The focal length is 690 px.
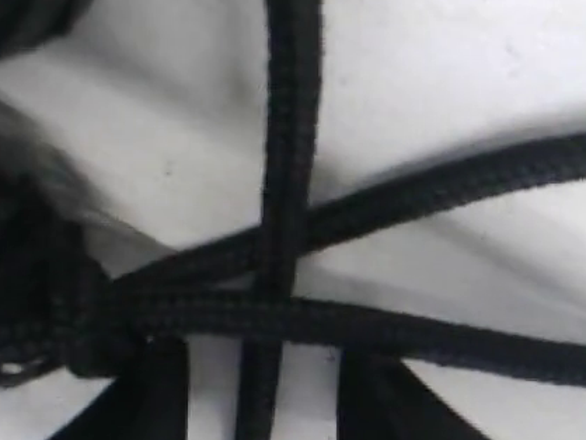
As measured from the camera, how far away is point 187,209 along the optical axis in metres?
0.113

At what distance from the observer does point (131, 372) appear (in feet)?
0.318

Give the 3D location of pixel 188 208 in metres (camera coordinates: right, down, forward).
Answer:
(-0.017, -0.002, 0.113)

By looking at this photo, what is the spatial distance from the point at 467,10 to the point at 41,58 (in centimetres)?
6.3

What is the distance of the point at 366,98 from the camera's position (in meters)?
0.106

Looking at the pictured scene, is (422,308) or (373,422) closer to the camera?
(373,422)

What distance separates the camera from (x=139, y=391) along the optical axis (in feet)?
0.299

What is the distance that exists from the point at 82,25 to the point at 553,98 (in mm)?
71

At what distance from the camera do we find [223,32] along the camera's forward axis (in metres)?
0.102

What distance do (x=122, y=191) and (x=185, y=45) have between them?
0.085 feet

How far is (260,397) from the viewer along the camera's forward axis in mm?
121

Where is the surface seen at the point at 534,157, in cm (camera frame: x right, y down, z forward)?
(3.6, -0.9, 10.6)

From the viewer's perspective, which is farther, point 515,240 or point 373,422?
point 515,240

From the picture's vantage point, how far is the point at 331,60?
0.104 meters

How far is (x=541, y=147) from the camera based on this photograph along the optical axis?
10.7 centimetres

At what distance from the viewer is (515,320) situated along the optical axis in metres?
0.122

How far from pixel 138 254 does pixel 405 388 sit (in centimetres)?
4.9

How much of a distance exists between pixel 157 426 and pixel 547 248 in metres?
0.069

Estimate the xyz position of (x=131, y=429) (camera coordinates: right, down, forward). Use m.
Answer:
(-0.019, 0.025, 0.081)

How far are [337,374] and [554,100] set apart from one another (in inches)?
2.31
